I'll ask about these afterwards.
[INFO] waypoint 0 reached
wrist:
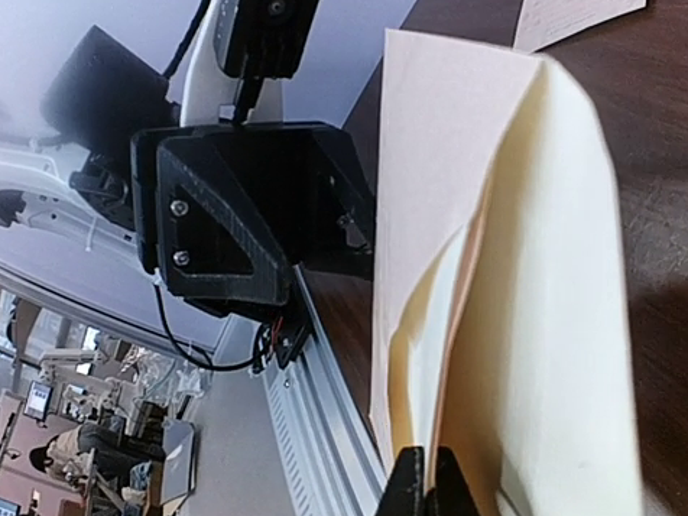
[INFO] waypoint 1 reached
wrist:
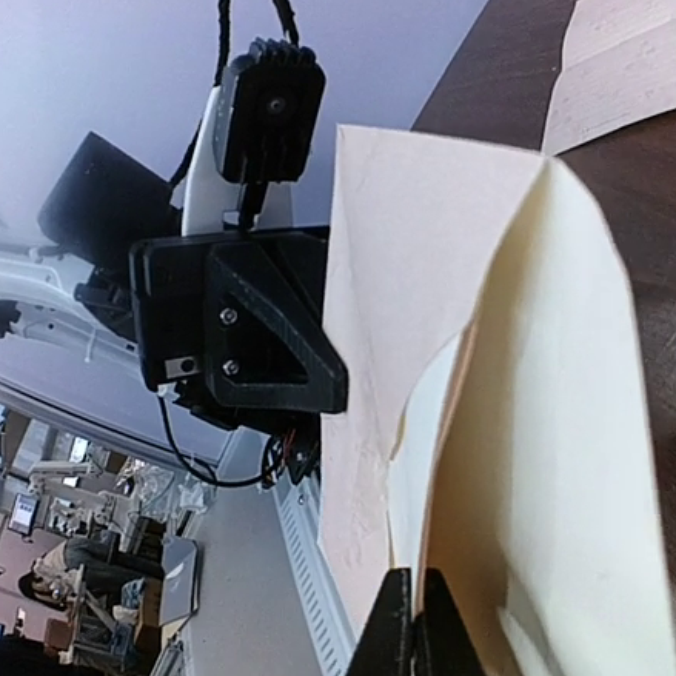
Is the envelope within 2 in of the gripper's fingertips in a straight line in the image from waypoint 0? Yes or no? yes
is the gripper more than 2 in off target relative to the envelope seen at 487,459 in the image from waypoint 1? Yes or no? no
